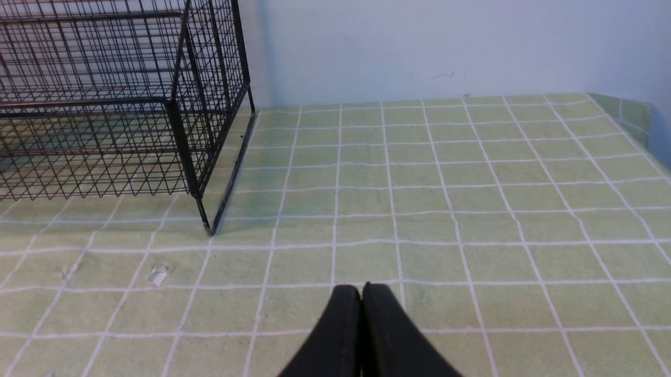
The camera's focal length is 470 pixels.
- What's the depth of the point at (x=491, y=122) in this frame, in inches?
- roughly 22.2 inches
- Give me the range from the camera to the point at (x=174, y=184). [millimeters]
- roughly 474 millimeters
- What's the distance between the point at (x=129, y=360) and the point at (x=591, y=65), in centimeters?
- roughly 59.5 centimeters
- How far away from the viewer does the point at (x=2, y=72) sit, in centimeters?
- roughly 59.1 centimeters
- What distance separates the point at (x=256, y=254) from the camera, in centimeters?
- roughly 38.3 centimeters
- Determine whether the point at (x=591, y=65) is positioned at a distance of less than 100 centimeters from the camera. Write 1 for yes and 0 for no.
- 1
